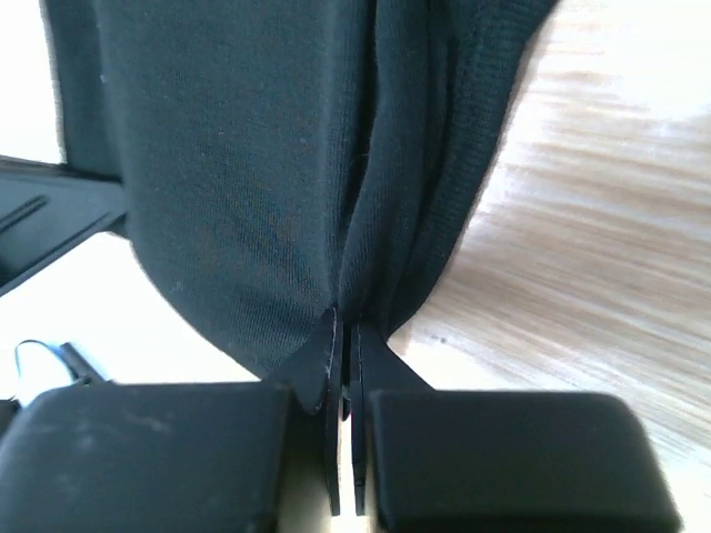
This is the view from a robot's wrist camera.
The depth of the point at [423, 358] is 15cm.
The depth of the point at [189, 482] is 3cm.
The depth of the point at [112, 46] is 17cm.
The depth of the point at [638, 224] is 10cm.
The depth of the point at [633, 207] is 9cm.
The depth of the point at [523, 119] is 10cm.
